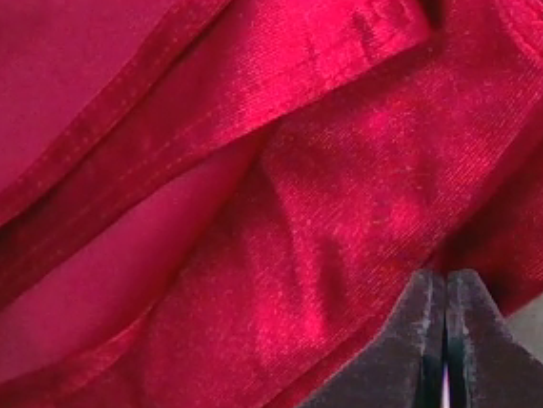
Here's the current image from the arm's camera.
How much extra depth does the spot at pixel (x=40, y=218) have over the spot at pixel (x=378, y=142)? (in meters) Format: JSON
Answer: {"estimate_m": 0.058}
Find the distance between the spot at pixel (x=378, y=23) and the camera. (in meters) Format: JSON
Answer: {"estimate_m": 0.150}
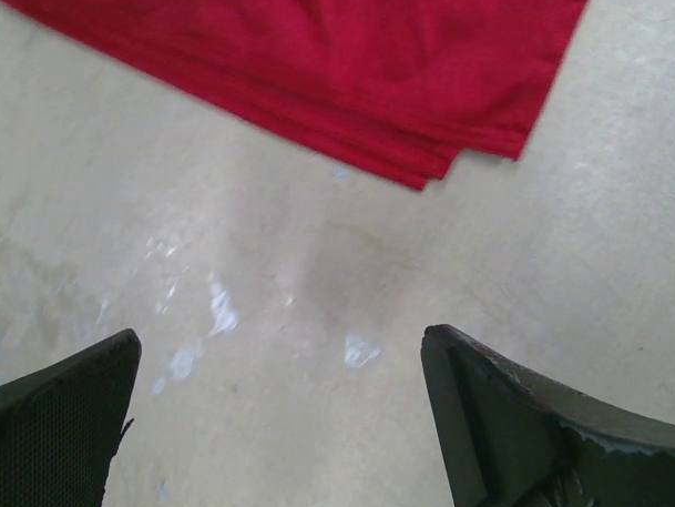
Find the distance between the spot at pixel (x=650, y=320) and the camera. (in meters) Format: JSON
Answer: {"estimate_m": 0.223}
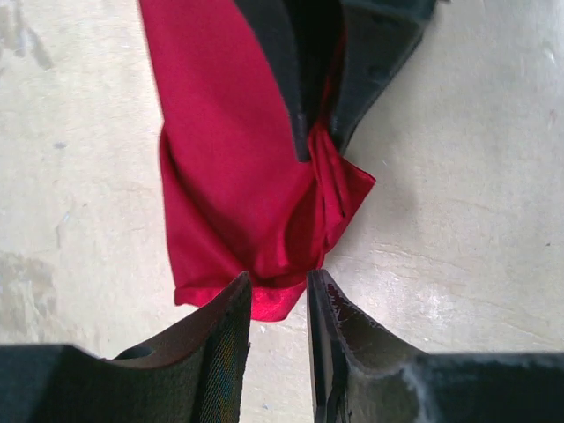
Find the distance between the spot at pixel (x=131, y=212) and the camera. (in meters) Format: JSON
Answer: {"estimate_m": 0.266}
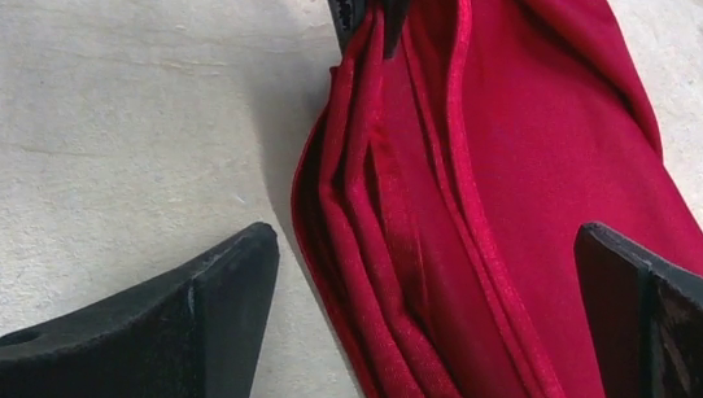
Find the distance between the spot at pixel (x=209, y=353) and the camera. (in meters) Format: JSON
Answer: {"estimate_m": 0.108}
